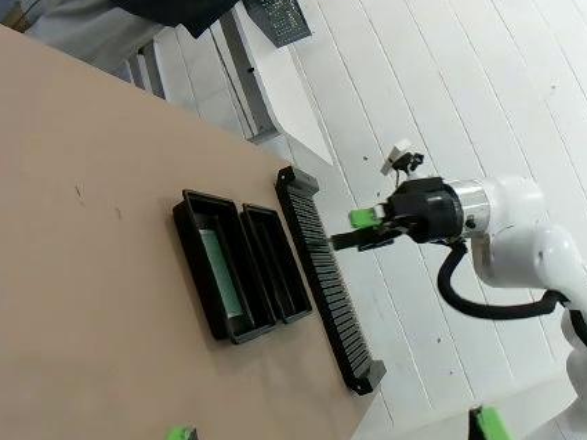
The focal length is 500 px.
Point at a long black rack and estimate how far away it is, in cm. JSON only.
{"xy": [330, 299], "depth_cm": 99.8}
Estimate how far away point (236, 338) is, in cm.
57.7
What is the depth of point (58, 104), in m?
0.409
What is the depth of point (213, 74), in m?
2.461
